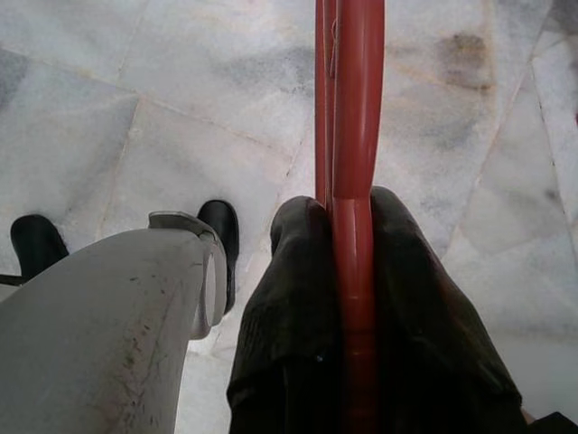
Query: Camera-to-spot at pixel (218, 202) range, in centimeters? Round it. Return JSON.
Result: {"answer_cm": 61}
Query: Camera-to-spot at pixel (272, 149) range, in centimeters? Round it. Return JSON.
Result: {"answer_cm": 62}
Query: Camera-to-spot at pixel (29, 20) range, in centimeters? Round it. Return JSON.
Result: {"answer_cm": 57}
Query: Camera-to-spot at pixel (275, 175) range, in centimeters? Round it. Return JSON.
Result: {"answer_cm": 63}
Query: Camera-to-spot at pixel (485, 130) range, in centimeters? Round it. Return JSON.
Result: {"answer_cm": 66}
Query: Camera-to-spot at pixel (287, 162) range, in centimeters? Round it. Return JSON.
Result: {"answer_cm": 62}
